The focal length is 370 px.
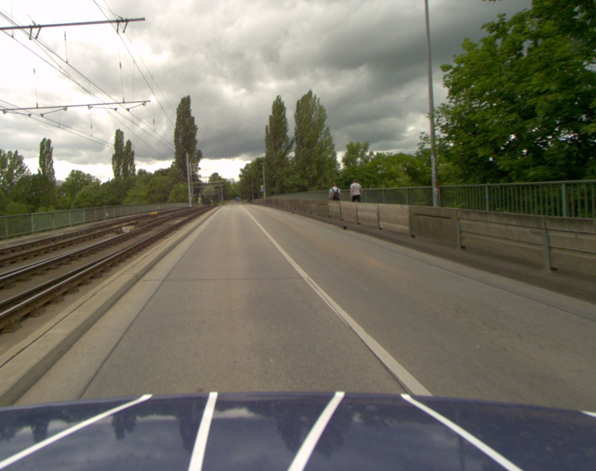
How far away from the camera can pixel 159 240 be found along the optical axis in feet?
43.7

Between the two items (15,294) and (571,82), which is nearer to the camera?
(15,294)

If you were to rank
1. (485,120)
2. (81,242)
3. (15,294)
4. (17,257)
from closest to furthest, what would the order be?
(15,294)
(17,257)
(485,120)
(81,242)

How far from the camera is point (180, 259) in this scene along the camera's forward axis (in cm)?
931

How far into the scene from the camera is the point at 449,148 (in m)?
13.6

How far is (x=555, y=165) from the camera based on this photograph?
10699mm

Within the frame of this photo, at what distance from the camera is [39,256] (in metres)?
10.0

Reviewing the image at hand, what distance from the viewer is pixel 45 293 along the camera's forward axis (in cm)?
558

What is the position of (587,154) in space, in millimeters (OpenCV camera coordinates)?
(7493, -2266, 11968)

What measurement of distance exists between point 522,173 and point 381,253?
171 inches

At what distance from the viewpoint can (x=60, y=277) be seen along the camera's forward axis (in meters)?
7.65

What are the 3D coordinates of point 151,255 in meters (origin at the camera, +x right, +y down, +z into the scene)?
(-3.82, 0.54, 9.14)

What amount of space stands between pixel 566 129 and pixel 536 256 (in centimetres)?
579

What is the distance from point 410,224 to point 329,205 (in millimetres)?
8372

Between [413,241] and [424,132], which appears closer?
[413,241]

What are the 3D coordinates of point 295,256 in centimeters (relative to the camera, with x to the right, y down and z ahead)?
(-18, 50, 931)

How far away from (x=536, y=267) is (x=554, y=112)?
521 cm

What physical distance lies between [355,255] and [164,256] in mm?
4761

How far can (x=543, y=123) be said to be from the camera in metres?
10.4

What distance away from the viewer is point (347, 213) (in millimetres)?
15763

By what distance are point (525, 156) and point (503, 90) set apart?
1877 mm

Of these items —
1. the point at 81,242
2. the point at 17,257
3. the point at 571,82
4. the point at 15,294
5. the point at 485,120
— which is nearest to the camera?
the point at 15,294
